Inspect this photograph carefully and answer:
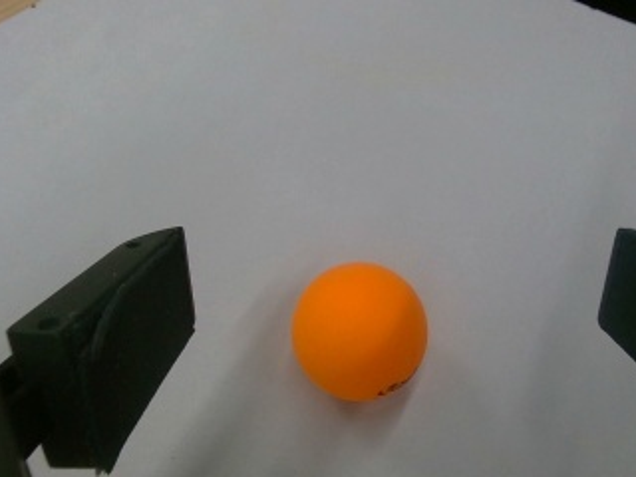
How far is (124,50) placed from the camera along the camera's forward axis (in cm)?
21.0

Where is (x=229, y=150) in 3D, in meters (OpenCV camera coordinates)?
(-0.036, -0.037, 0.184)

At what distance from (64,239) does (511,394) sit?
0.542 ft

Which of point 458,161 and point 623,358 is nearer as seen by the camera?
point 623,358

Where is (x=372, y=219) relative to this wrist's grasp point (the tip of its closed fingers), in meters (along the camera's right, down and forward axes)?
(0.004, -0.010, 0.061)

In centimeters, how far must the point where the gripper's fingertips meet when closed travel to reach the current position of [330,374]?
3.8

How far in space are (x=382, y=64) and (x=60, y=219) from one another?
0.520 ft

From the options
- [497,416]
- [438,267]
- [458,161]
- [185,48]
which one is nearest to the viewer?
[497,416]

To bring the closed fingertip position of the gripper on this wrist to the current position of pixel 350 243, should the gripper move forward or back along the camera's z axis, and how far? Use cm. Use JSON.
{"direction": "forward", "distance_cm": 5.5}

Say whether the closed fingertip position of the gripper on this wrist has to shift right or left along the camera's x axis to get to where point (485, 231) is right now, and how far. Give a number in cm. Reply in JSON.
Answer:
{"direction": "right", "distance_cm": 5.0}

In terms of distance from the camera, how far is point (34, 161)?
0.176 metres

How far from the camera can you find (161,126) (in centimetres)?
18.8

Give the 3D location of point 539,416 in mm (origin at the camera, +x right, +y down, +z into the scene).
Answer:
(74, 59, 137)

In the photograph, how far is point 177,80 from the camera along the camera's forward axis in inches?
7.95

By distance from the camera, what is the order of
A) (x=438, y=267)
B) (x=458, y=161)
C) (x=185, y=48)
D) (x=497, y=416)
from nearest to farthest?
(x=497, y=416)
(x=438, y=267)
(x=458, y=161)
(x=185, y=48)

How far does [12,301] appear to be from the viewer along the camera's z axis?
0.148 m

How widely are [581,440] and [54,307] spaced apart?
0.502 ft

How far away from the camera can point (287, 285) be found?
15.6 cm

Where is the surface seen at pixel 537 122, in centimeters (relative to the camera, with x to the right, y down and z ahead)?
(10.8, -5.7, 20.3)

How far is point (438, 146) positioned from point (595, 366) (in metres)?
0.108

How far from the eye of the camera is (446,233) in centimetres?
17.0

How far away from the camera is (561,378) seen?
5.67 inches

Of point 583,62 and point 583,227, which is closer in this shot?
point 583,227

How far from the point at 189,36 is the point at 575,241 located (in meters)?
0.203

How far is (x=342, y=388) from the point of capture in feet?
0.387

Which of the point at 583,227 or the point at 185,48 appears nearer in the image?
the point at 583,227

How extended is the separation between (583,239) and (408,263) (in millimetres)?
77
